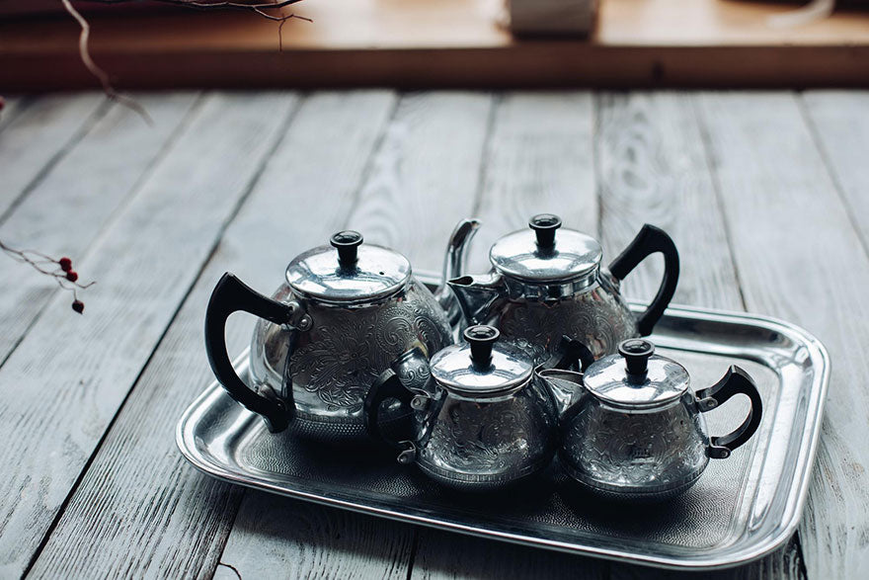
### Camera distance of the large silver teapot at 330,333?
94.7 centimeters

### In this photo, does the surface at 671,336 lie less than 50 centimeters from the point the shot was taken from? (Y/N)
N

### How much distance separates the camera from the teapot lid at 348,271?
95.9 centimeters

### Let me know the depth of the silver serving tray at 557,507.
92.5 centimeters

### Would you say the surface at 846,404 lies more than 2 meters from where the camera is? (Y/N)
N

